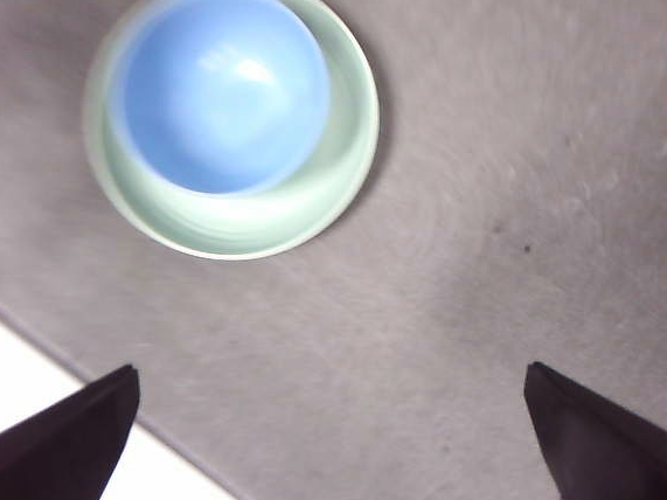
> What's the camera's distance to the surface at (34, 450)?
About 0.086 m.
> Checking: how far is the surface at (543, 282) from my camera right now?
Roughly 0.366 m.
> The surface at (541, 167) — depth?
About 0.377 m.
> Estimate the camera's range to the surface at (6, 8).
I'd say 0.415 m.
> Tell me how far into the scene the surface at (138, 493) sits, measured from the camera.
Somewhere near 0.363 m.
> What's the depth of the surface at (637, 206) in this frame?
0.370 m, roughly.
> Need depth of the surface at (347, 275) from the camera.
Roughly 0.374 m from the viewpoint.
